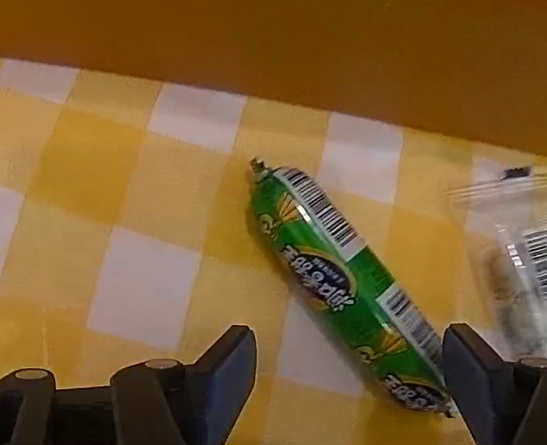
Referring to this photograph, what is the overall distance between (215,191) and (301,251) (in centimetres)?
3.5

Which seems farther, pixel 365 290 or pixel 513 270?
pixel 513 270

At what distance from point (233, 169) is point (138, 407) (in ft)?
0.35

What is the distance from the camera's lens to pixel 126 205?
0.17m

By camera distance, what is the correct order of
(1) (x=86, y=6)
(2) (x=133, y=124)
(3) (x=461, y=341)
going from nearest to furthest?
(3) (x=461, y=341), (1) (x=86, y=6), (2) (x=133, y=124)

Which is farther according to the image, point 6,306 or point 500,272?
point 500,272

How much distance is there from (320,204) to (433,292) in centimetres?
5.2

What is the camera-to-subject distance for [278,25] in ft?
0.50

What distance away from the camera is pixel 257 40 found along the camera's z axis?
0.526ft

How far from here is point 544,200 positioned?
0.20 metres

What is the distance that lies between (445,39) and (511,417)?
0.326ft

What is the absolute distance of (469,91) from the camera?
0.573ft

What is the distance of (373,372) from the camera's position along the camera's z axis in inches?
6.85

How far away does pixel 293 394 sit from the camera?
16.9cm

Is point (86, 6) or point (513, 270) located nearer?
point (86, 6)

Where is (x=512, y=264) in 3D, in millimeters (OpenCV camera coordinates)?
(78, 14, 186)

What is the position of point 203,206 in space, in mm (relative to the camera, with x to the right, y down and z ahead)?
(-21, -5, 180)

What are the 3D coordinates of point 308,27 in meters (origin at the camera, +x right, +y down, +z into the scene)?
(0.009, -0.051, 0.152)

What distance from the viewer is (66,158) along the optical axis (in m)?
0.17

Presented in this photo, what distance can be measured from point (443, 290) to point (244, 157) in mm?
77

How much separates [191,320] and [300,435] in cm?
4.6

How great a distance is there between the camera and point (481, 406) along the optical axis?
111 mm

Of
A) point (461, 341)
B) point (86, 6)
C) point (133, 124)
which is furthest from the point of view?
point (133, 124)
